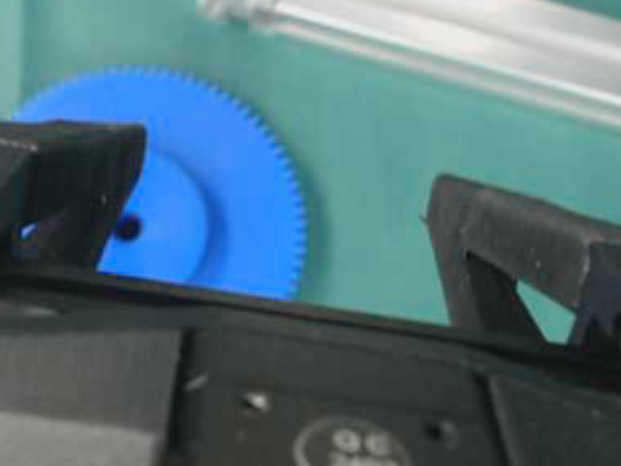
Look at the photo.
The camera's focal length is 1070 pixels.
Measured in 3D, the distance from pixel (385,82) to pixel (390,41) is 1.9 cm.
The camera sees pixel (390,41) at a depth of 34.3 cm.
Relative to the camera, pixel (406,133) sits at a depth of 35.9 cm.
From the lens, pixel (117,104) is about 35.6 cm away.
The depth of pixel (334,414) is 9.2 cm.
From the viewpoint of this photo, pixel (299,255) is 35.2 cm away.
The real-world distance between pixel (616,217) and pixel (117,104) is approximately 16.9 cm.
